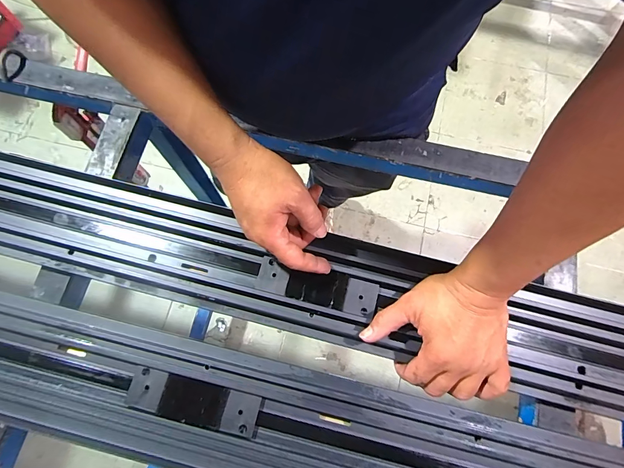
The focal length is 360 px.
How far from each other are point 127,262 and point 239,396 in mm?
206

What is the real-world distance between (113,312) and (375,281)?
1116 mm

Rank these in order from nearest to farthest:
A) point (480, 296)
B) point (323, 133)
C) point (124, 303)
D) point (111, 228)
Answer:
point (480, 296)
point (323, 133)
point (111, 228)
point (124, 303)

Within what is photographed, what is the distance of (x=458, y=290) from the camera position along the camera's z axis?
0.355 metres

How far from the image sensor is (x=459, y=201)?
52.15 inches

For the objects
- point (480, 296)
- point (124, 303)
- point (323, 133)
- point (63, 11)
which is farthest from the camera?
point (124, 303)

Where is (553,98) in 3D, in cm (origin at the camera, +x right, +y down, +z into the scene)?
(97.5, -54.7, 143.5)

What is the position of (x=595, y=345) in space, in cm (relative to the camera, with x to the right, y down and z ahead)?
(37.4, 14.7, 46.8)

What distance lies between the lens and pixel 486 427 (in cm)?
37.5

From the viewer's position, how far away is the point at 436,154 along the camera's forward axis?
0.489 m

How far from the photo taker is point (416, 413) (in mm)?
376

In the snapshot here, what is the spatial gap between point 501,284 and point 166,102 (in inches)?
13.47

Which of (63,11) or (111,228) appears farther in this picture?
(111,228)

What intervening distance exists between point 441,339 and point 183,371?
27.5 cm

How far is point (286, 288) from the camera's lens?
0.413m

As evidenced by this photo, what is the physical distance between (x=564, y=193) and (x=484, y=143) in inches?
51.69

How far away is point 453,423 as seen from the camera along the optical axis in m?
0.372

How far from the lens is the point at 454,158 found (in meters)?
0.486

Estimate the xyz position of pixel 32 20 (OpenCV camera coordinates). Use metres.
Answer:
(-1.221, -0.933, 1.556)

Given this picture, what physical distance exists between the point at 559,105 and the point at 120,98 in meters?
1.586

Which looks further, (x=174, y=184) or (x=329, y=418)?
(x=174, y=184)

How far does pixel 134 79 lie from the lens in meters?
0.301
